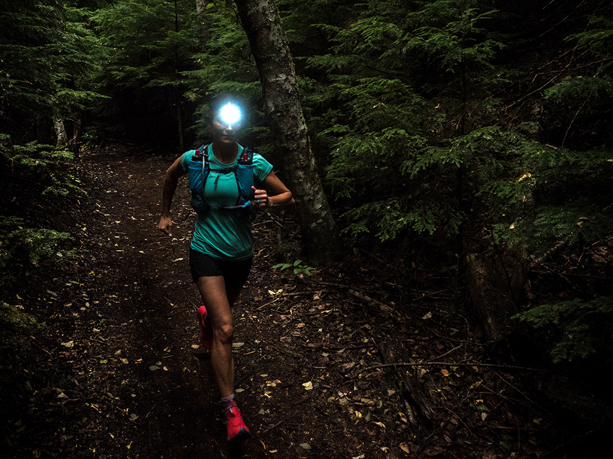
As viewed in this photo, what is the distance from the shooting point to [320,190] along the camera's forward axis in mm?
5785

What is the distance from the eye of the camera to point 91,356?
4001mm

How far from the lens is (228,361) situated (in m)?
3.20

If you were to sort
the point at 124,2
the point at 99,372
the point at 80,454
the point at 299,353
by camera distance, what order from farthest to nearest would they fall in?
1. the point at 124,2
2. the point at 299,353
3. the point at 99,372
4. the point at 80,454

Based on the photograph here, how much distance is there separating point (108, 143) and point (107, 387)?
14445 millimetres

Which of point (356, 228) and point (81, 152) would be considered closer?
point (356, 228)

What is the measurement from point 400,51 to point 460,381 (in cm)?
449

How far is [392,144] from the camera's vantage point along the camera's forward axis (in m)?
4.65

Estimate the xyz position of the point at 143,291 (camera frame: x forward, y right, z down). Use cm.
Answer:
(551, -264, 101)

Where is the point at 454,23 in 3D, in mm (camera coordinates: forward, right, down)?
(4154, 1772, -2473)

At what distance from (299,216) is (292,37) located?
3.75 metres

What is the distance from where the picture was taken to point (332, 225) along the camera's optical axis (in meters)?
5.98

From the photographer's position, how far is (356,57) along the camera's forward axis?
564 centimetres

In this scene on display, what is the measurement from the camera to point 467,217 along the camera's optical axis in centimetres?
514

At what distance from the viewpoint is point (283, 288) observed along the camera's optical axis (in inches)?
228

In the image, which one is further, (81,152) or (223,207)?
(81,152)

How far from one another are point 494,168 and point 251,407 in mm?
3968

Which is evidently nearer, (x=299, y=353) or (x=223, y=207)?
(x=223, y=207)

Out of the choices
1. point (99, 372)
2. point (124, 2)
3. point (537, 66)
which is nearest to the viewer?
point (99, 372)

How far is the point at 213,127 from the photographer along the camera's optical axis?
316 cm

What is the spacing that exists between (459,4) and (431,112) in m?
1.29

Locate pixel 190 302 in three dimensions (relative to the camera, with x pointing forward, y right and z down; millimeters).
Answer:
(5409, -1846, 1164)

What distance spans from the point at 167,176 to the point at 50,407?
2503 millimetres
